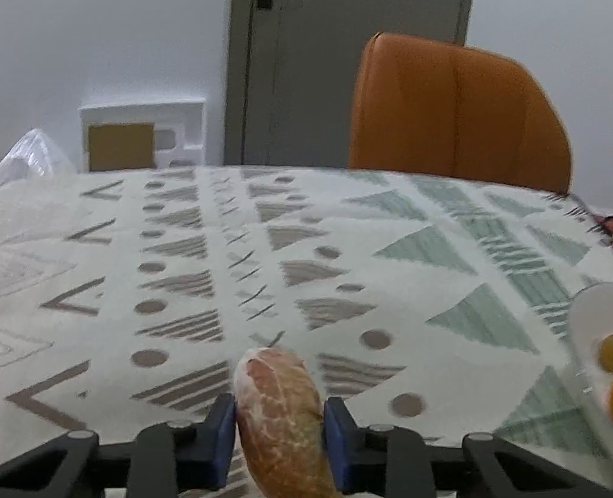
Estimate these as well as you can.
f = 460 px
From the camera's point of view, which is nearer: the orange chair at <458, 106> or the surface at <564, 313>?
The nearer one is the surface at <564, 313>.

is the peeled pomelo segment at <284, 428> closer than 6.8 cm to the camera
nope

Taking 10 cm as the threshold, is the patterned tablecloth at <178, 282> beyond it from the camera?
yep

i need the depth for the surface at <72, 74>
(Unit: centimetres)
Its depth is about 139 cm.

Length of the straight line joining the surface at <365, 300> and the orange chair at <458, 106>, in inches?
~24 in

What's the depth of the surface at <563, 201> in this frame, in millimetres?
Around 525 mm.

